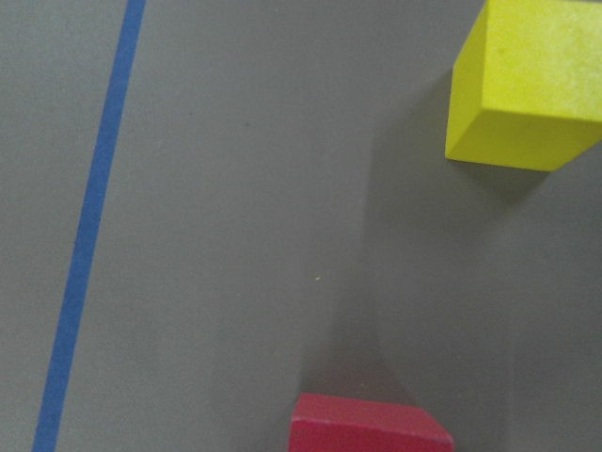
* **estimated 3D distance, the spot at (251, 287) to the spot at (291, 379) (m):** 0.042
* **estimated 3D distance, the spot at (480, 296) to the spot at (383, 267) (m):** 0.042
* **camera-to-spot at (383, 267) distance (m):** 0.189
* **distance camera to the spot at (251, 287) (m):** 0.191
